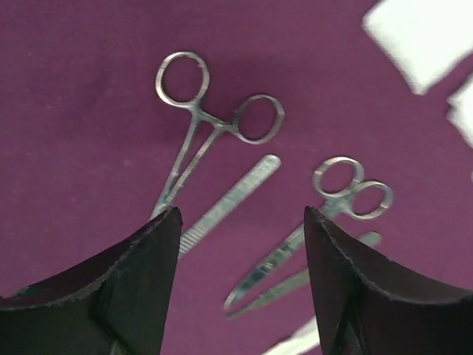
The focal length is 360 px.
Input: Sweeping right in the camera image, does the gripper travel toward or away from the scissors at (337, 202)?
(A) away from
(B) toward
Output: B
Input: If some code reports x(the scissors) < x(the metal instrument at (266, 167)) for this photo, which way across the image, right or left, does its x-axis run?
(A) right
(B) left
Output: B
